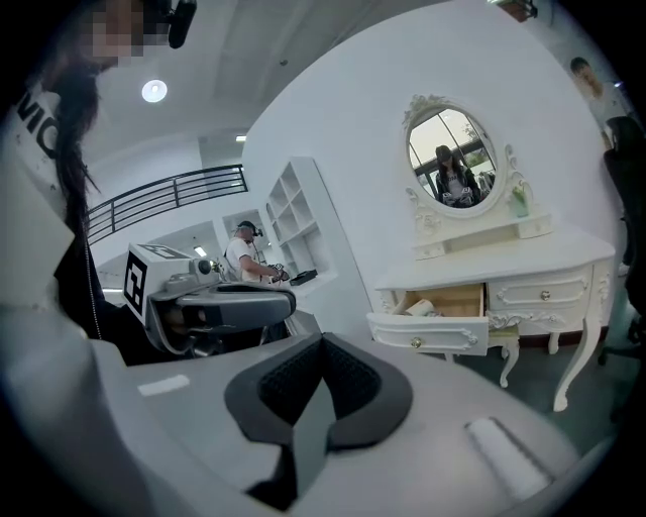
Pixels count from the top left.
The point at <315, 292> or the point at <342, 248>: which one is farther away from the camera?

The point at <342, 248> is the more distant one.

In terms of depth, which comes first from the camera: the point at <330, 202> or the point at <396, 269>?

The point at <396, 269> is in front.

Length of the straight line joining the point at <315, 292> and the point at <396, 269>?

Close to 2.0 feet.

